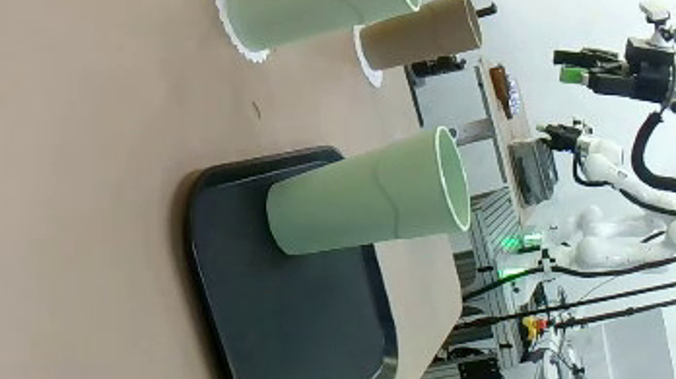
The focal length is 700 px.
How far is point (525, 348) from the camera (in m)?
2.77
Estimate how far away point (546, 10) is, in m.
3.23
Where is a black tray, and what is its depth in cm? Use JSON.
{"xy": [302, 327], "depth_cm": 61.2}
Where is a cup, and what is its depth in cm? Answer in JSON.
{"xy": [401, 191], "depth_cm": 53.6}
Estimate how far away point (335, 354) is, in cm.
66.4
